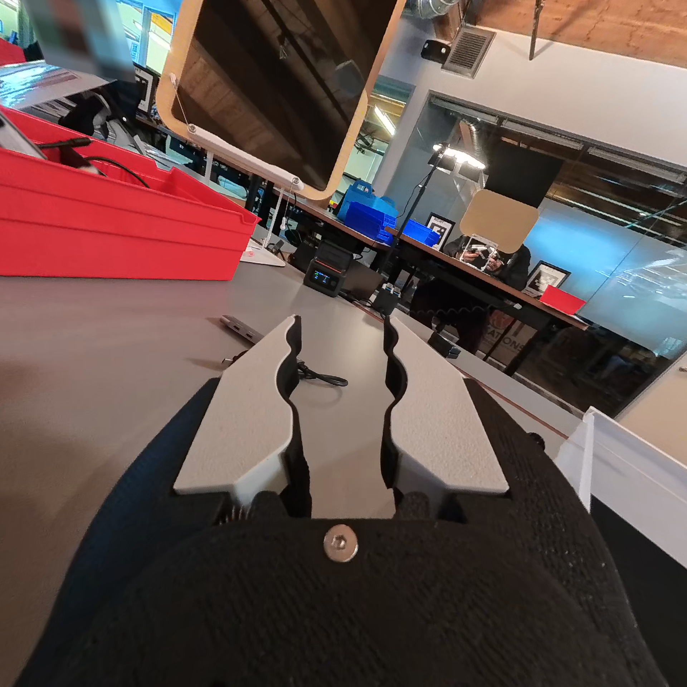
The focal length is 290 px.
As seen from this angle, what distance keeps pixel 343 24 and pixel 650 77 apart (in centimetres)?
390.8

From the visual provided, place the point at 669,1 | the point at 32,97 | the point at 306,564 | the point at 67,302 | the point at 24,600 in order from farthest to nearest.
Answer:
the point at 669,1 → the point at 32,97 → the point at 67,302 → the point at 24,600 → the point at 306,564

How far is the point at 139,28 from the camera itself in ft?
14.414

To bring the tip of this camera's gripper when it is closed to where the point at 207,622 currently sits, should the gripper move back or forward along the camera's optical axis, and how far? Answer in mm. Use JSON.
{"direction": "back", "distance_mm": 112}

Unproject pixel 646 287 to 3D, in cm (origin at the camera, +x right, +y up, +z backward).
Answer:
(307.1, 57.2, -292.6)

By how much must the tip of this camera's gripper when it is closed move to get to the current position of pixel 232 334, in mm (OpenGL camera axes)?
(-122, -3, -163)

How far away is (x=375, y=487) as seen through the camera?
0.723 feet

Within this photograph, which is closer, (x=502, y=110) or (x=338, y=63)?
(x=338, y=63)

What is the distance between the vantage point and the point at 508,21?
2.942 metres

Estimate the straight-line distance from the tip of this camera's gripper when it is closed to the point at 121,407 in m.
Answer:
0.158

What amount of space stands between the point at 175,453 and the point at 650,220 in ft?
14.191

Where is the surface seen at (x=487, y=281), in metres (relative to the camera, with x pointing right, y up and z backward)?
(0.791, 0.339, -1.583)

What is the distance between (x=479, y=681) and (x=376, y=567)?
1.7cm

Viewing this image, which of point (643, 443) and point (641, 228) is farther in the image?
point (641, 228)

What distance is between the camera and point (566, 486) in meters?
0.063

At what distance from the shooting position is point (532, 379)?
141.55 inches

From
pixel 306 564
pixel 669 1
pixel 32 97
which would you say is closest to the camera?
pixel 306 564

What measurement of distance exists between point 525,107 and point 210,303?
4.194 meters

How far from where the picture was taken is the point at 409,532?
0.052 metres

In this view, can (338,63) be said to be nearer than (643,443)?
No

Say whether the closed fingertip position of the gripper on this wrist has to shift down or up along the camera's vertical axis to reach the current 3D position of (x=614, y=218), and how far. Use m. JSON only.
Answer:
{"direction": "up", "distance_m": 1.279}

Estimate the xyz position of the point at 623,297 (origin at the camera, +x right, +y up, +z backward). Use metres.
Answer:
(2.936, 0.482, -3.019)

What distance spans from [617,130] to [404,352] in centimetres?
424.7

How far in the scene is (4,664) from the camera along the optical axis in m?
0.093

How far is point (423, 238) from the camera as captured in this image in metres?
1.993

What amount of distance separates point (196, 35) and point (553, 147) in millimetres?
3987

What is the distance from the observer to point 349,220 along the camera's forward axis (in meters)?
2.007
